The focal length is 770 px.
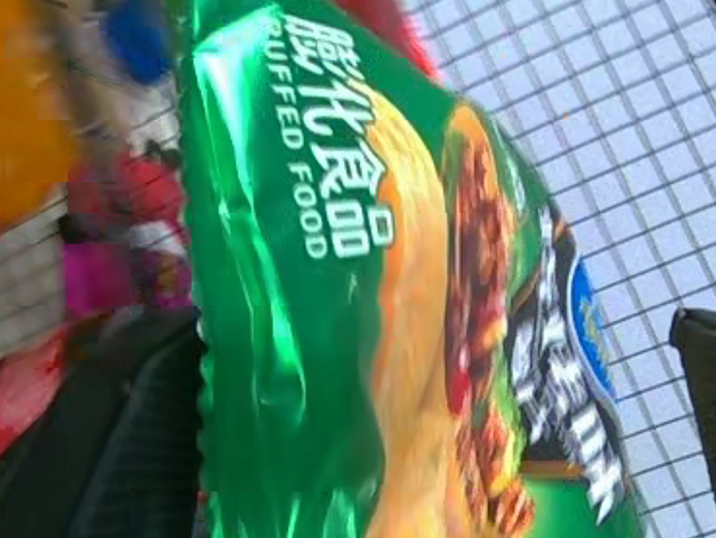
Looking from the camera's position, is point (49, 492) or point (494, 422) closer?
point (49, 492)

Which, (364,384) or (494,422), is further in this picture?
(494,422)

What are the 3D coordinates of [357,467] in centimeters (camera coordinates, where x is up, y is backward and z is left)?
(-2.3, -8.7, 0.0)

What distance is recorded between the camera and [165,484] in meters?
0.077

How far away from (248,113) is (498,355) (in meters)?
0.067

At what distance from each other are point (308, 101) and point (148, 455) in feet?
0.143

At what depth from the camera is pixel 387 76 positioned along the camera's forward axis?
0.110 metres

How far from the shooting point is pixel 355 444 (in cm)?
8.7

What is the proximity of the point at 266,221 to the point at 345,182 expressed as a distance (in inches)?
0.45

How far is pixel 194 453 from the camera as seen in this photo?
0.086 m

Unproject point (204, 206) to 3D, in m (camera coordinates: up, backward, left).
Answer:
(0.007, -0.084, 0.017)

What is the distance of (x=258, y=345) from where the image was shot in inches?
3.18

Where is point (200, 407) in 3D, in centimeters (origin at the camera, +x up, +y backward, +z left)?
(-1.5, -8.0, 1.6)

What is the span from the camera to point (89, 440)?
0.068 m

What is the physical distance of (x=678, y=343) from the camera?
101 mm

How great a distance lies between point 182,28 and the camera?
83mm

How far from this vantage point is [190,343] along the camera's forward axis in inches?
3.25

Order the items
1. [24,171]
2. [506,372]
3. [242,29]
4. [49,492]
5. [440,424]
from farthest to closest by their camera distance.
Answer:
[24,171] → [506,372] → [440,424] → [242,29] → [49,492]

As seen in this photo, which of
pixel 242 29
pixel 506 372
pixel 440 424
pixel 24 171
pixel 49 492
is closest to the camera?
pixel 49 492

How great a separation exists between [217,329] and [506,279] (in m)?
0.071

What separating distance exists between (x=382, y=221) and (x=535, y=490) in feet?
0.216

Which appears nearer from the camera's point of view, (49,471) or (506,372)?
(49,471)
